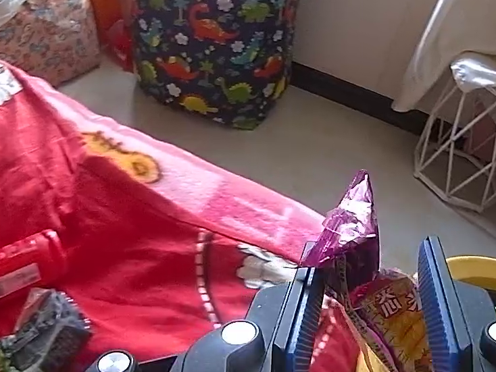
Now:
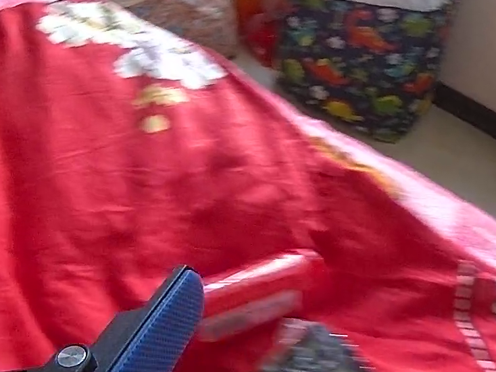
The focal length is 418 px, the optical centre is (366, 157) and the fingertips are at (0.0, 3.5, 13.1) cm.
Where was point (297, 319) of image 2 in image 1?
[40, 288]
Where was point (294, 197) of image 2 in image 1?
[53, 187]
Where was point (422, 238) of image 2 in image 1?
[162, 211]
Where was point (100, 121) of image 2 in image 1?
out of view
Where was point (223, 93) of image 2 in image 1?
[16, 105]
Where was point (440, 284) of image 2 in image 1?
[179, 253]
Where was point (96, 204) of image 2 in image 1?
out of view
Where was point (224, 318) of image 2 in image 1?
out of view
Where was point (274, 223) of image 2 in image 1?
[37, 211]
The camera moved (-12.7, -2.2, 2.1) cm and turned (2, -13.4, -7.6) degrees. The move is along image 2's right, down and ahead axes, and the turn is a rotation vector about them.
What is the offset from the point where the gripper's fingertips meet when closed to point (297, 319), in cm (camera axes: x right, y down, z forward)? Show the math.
In image 1: (40, 288)
Lens distortion: too large to triangulate
Depth by eye ≈ 20.8 cm
Right of the camera ≈ -3.7 cm
Down from the camera ≈ 8.6 cm
Offset = (right, down, depth) − fingertips = (-3.7, 8.6, 20.8) − (0.0, 3.5, 13.1) = (-3.7, 5.1, 7.7) cm
Between the fingers? no
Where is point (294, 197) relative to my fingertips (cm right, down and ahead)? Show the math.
In image 1: (53, 187)
Lens distortion: too large to triangulate
Depth by eye ≈ 27.2 cm
Right of the camera = (x − centre x) × depth ÷ focal length = (294 − 366) × 27.2 ÷ 418 = -4.7 cm
Down from the camera = (y − centre y) × depth ÷ focal length = (197 − 157) × 27.2 ÷ 418 = 2.6 cm
Offset = (right, down, depth) − fingertips = (-4.7, 2.6, 27.2) − (0.0, 3.5, 13.1) = (-4.7, -0.9, 14.1) cm
Between the fingers? no
